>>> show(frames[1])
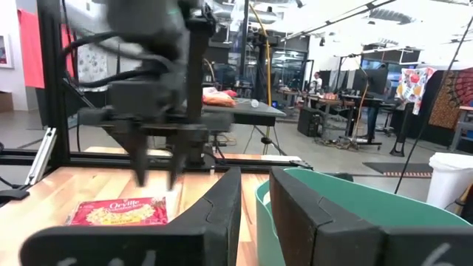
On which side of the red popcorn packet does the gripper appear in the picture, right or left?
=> right
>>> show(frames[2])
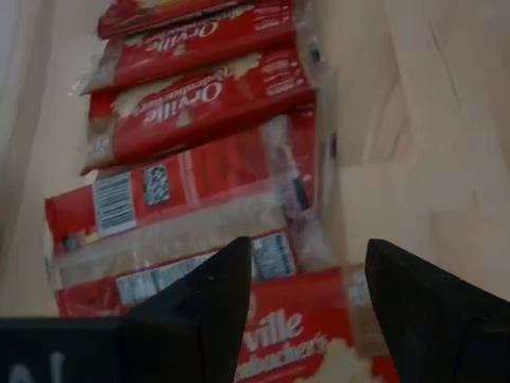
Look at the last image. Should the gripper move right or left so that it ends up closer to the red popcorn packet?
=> left
